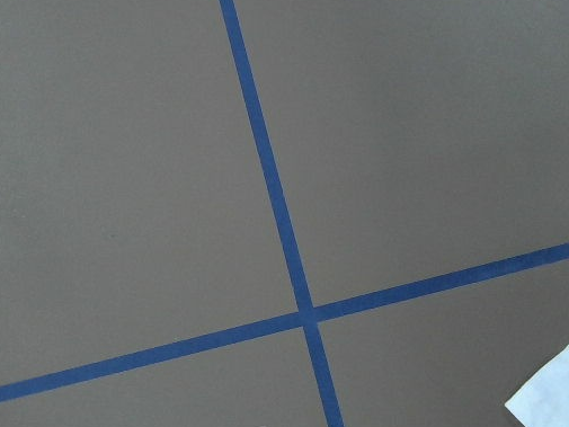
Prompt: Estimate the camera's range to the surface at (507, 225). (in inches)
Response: About 14.0 inches from the camera.

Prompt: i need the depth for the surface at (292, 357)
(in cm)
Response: 34.5 centimeters.

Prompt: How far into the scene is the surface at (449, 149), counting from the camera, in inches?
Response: That's 14.3 inches.

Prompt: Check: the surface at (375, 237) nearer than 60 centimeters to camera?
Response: yes

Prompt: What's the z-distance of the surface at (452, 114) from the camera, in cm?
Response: Somewhere near 36.8 centimeters.

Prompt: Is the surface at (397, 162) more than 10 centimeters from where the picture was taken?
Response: yes

